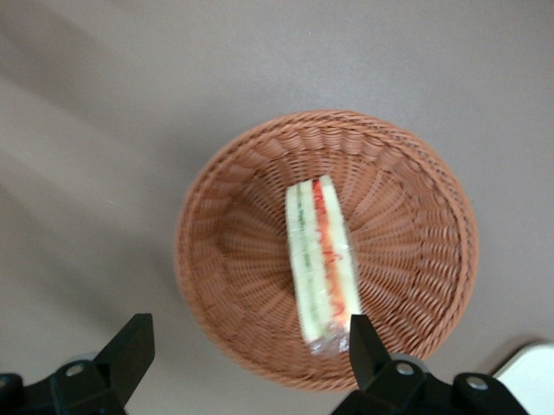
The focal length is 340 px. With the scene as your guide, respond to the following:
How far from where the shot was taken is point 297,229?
30.8cm

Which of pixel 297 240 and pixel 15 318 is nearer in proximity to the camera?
pixel 297 240

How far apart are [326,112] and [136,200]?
237 mm

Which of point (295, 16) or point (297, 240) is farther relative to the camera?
point (295, 16)

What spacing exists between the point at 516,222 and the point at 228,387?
396 mm

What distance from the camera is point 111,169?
0.378 m

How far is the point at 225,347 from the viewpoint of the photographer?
1.190 ft

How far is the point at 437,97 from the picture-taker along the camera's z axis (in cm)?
33.2

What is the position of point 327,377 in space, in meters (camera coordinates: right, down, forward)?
(0.053, 0.181, 0.365)

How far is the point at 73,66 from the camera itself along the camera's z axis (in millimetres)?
354

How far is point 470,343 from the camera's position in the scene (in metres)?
0.394

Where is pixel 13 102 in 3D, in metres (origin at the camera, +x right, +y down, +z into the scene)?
(-0.293, -0.121, 0.368)

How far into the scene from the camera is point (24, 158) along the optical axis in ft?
1.255

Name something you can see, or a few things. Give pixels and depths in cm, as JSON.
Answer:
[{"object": "tray", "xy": [532, 364], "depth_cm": 39.3}, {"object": "basket", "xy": [216, 200], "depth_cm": 34.7}, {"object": "sandwich", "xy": [322, 264], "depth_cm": 28.4}]

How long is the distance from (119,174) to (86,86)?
0.098m

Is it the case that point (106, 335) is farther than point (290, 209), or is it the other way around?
point (106, 335)

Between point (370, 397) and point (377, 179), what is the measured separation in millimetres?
281

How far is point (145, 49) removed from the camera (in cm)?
34.4
